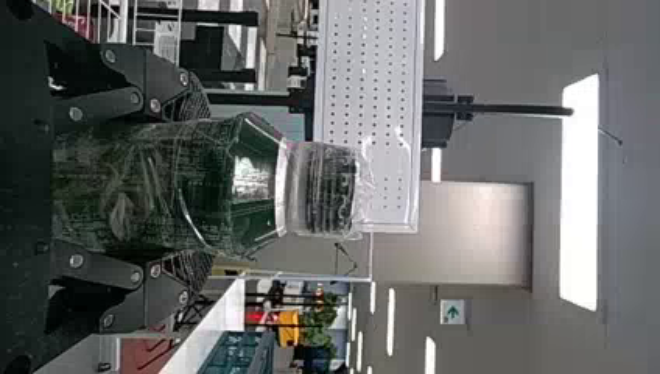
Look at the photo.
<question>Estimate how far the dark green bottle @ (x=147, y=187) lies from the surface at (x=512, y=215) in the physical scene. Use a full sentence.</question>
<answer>The straight-line distance between the surface at (x=512, y=215) and the dark green bottle @ (x=147, y=187) is 2.54 meters.</answer>
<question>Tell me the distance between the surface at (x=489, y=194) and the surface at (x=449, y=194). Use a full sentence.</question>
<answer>Between the surface at (x=489, y=194) and the surface at (x=449, y=194), the distance is 0.30 meters.</answer>
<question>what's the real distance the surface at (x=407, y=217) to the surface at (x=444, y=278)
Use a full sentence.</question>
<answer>The surface at (x=407, y=217) and the surface at (x=444, y=278) are 1.84 meters apart.</answer>
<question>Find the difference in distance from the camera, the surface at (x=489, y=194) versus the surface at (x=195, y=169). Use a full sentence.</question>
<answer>Relative to the camera, the surface at (x=489, y=194) is deeper than the surface at (x=195, y=169) by 2.20 meters.</answer>
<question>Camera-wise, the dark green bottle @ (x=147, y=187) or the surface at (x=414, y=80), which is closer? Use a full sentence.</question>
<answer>From the camera's viewpoint, the closer of the dark green bottle @ (x=147, y=187) and the surface at (x=414, y=80) is the dark green bottle @ (x=147, y=187).</answer>
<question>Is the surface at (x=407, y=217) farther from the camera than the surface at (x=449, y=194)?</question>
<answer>No</answer>
